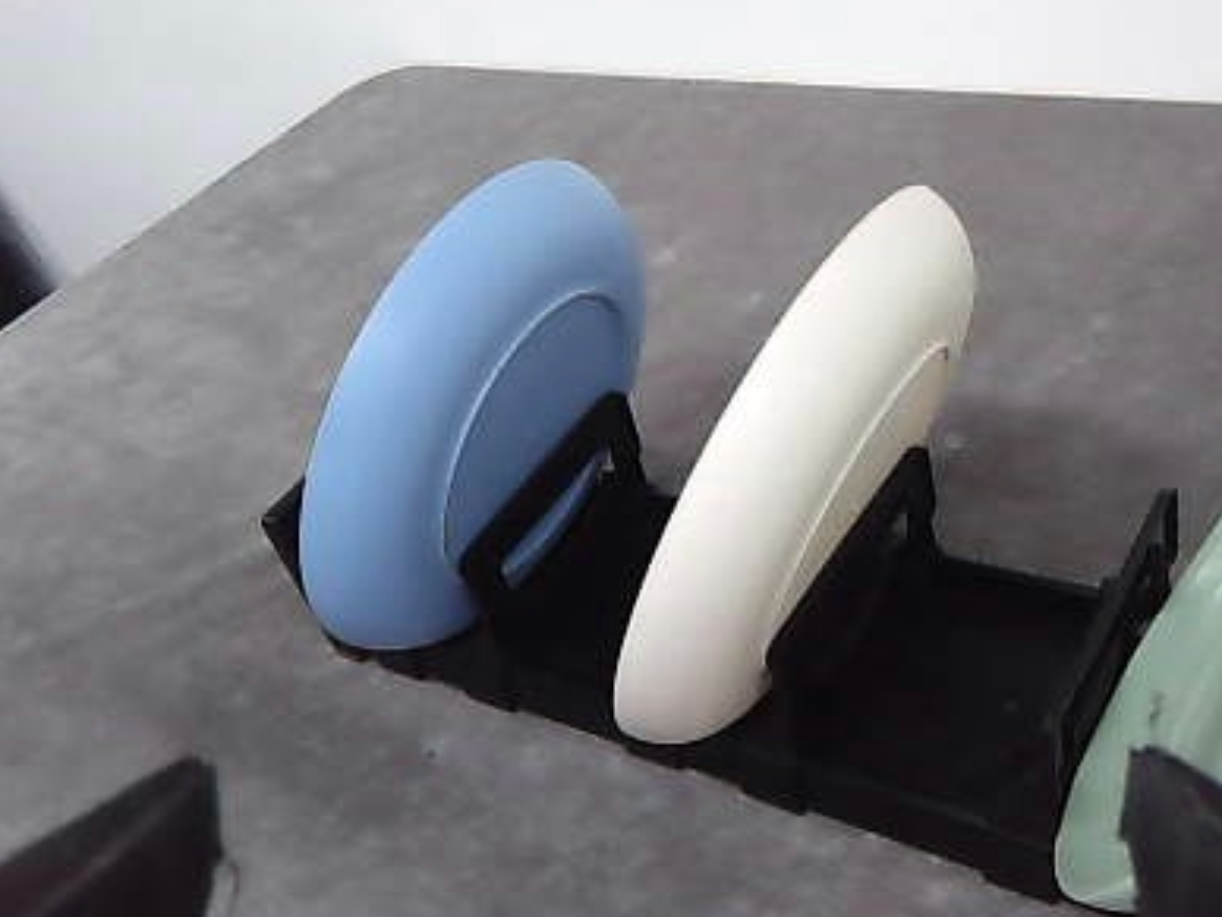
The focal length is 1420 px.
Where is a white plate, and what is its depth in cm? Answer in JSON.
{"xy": [845, 382], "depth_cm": 37.3}
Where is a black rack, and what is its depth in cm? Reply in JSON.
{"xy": [943, 685], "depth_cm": 50.3}
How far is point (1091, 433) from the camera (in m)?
0.59
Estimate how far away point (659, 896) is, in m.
0.47
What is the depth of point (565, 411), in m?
0.55
